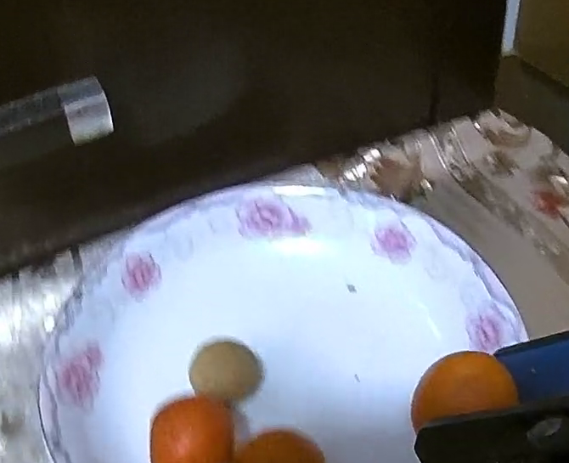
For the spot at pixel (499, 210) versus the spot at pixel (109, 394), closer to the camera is the spot at pixel (109, 394).
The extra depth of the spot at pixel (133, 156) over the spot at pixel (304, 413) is 5.2 cm.
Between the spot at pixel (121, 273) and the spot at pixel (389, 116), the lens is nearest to the spot at pixel (121, 273).
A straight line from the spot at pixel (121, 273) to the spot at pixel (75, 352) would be 4.1 cm long.
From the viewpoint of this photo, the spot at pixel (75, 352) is 22.9 cm away.
